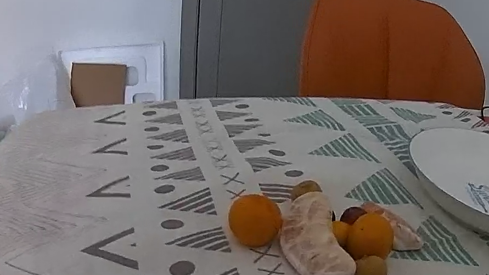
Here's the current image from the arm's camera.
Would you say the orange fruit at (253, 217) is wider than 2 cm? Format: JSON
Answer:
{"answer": true}
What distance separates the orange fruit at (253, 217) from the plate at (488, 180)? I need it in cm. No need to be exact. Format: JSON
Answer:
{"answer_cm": 29}
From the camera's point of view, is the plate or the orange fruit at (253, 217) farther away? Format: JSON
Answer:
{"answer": "plate"}
